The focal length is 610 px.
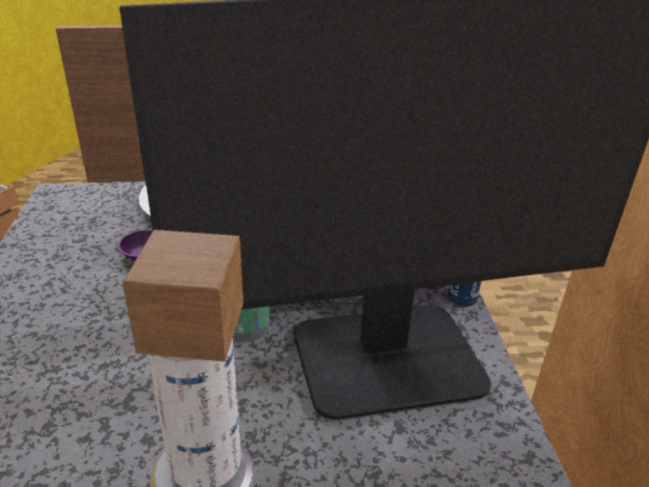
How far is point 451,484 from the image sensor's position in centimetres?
64.3

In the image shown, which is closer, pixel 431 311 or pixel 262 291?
pixel 262 291

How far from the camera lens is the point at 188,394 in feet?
1.199

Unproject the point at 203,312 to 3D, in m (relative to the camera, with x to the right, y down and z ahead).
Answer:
(-0.065, 0.037, 0.323)

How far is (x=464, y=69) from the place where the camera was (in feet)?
1.930

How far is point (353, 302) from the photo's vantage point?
88.5 centimetres

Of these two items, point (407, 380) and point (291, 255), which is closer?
point (291, 255)

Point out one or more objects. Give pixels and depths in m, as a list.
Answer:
- monitor (396, 158): 0.625 m
- cube (185, 295): 0.317 m
- can (198, 418): 0.378 m

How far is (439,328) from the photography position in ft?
2.726

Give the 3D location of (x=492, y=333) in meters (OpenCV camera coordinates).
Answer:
(0.225, 0.122, 0.840)

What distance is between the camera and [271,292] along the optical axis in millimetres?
683

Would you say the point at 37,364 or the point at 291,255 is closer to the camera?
the point at 291,255

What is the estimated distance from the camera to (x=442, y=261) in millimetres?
715

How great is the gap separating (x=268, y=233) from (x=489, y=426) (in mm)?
336

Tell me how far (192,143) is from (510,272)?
412mm

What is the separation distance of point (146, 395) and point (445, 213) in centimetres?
41.1

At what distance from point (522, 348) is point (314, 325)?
1.559 m

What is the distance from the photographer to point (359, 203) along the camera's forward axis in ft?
2.114
